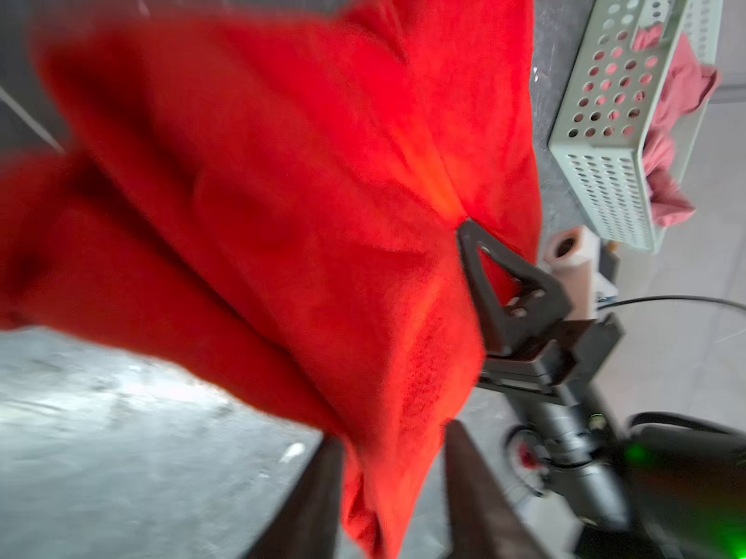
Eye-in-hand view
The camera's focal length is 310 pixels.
**Question:** How far past the fingertips, in the pointing direction, is the mint-green basket at x=617, y=80? Answer in mm. Answer in JSON.
**Answer:** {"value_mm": 266}

**Question:** Give me the in-plane correction for aiming the gripper at the mint-green basket at x=617, y=80. Answer in mm. Answer in JSON. Positive means right and down.
**Answer:** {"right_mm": 209, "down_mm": -102}

